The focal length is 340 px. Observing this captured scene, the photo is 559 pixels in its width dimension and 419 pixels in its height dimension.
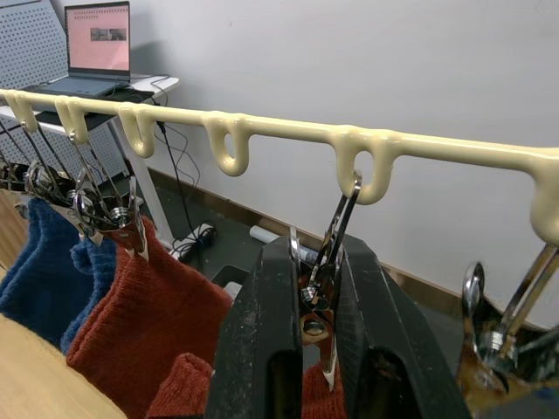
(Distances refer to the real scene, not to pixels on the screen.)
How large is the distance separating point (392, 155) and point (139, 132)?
8.6 cm

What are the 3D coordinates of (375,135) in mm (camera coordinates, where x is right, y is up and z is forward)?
(24, 18, 87)

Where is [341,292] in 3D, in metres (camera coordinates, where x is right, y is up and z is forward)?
(0.015, -0.021, 0.083)

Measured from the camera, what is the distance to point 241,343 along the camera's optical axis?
6.2 cm

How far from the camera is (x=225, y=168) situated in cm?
11.3

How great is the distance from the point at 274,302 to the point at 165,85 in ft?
3.243

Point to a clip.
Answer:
(327, 263)

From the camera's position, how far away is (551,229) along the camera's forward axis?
7.4cm

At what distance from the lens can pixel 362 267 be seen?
0.079 m

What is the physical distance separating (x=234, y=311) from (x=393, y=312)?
0.104ft

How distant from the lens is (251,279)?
0.252 ft

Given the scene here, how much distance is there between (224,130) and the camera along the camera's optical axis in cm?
10.5

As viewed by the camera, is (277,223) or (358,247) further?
(277,223)

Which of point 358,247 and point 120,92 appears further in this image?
point 120,92

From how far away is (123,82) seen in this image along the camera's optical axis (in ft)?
3.175

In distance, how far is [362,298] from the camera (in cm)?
7.0

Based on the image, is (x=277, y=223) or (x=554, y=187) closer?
(x=554, y=187)

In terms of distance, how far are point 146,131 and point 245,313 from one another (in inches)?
3.20
